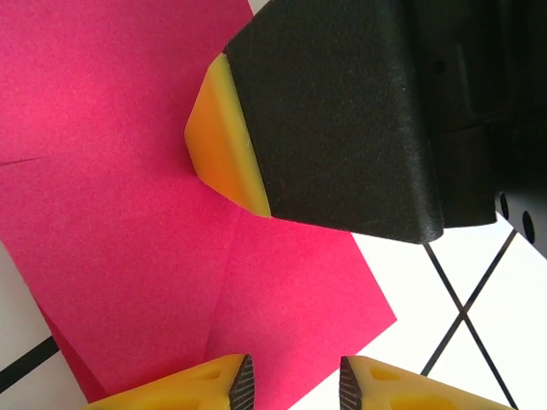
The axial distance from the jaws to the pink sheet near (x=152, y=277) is 1.9 cm.
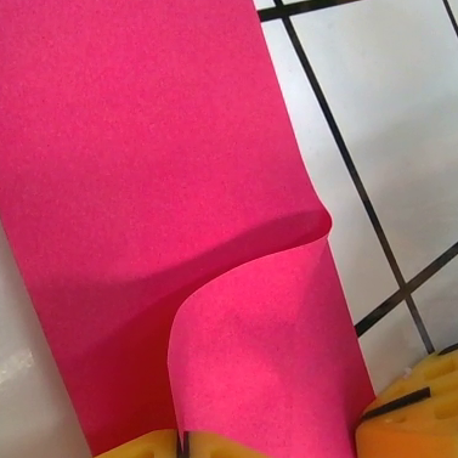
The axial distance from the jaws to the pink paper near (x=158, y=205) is 4.5 cm.
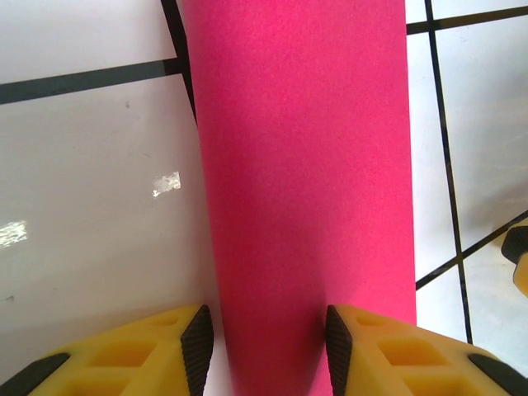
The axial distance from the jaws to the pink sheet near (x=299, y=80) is 1.6 cm.
